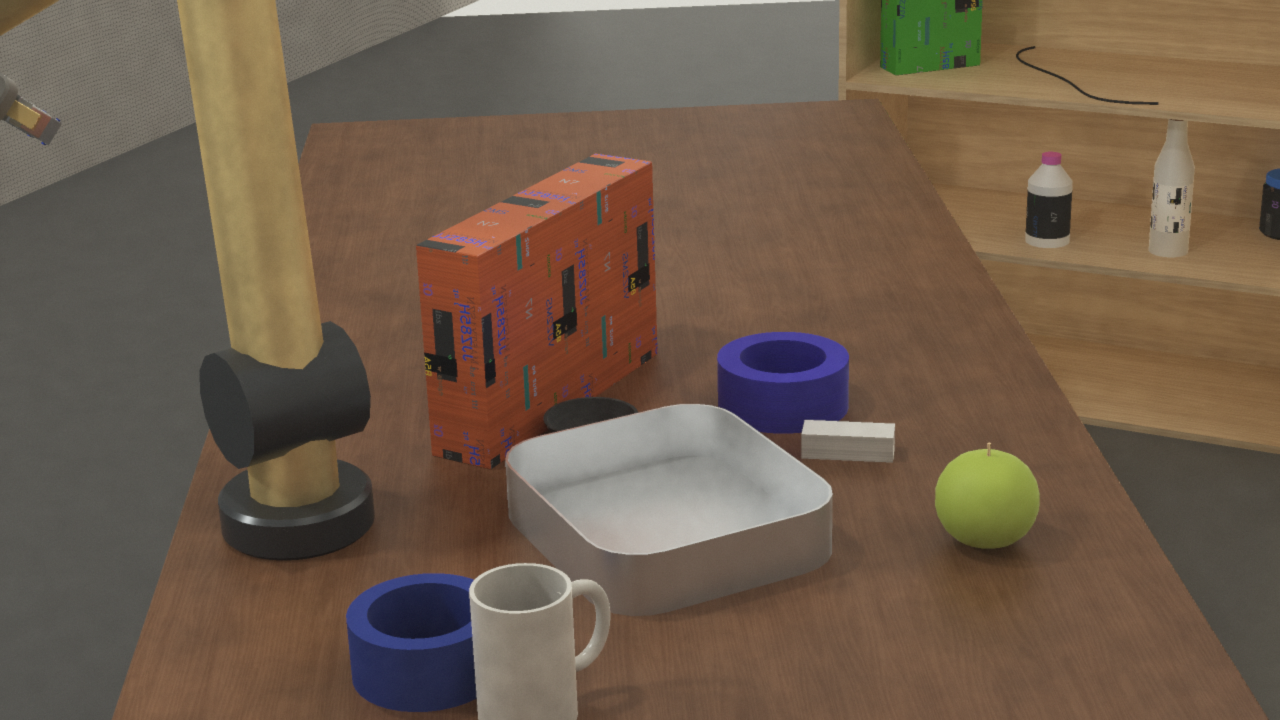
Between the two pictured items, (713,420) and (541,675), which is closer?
(541,675)

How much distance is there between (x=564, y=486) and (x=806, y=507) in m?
0.206

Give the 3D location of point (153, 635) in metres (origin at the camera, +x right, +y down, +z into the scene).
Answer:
(-0.350, 0.198, 1.452)

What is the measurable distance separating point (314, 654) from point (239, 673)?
54 millimetres

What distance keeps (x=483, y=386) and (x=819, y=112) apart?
1121 mm

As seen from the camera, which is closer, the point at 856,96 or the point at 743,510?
the point at 743,510

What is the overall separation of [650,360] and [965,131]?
1.691 m

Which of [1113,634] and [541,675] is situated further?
[1113,634]

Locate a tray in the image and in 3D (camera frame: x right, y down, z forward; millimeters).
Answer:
(667, 505), at (22, 116, 1612)

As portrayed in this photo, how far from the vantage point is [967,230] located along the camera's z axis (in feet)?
10.745

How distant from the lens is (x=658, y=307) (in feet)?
6.639

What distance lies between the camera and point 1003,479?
1499mm

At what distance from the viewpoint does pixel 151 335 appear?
3.680 m

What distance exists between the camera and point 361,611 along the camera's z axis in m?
1.379

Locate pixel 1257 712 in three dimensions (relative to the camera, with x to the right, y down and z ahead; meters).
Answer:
(0.403, 0.230, 1.318)

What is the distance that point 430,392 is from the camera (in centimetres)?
169.2

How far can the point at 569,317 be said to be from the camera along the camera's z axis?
1757mm

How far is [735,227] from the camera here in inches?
88.31
